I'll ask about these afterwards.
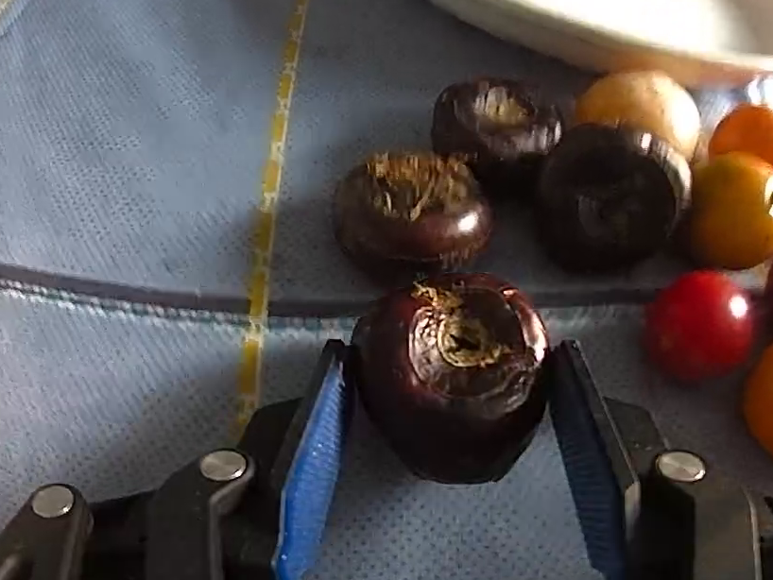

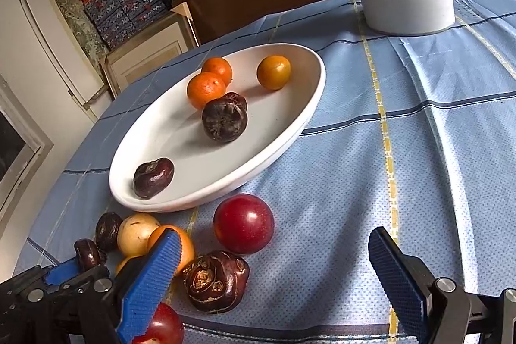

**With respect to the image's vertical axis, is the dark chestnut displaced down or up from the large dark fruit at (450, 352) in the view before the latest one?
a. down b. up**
b

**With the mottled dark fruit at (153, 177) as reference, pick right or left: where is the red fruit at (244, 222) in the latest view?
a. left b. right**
b

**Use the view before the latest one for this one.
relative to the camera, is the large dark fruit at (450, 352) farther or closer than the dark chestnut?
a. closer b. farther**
a

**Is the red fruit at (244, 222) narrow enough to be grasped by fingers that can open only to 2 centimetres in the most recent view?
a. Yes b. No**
b

